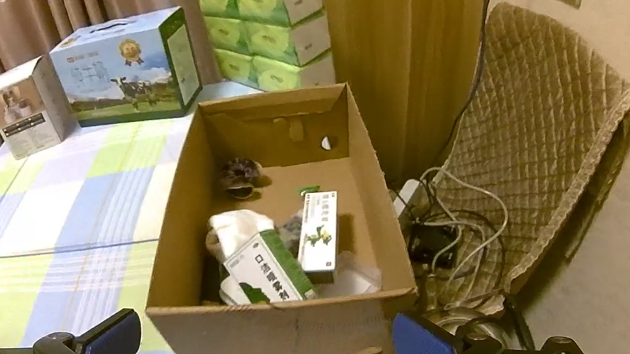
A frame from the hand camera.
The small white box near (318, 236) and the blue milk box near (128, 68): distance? Around 51.9 centimeters.
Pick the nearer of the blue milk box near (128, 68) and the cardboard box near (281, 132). Going with the cardboard box.
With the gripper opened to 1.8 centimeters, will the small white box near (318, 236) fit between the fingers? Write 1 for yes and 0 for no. 0
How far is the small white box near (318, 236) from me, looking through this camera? I'd estimate 41.2 centimeters.
